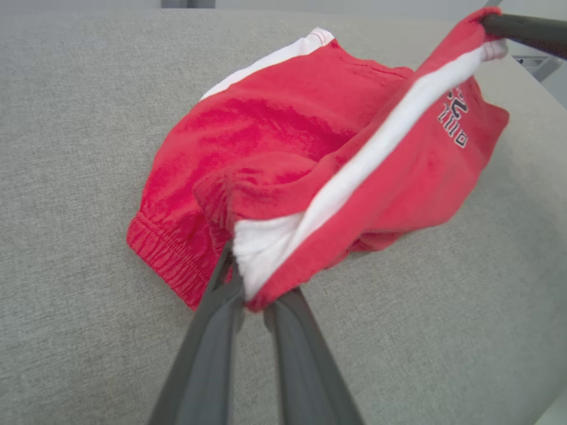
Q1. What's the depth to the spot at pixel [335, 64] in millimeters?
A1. 300 millimetres

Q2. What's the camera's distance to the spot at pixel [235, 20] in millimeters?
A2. 325 millimetres

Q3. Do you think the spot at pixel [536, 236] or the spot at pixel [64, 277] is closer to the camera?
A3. the spot at pixel [64, 277]

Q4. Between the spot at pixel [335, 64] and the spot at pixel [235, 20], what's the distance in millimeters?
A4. 128 millimetres

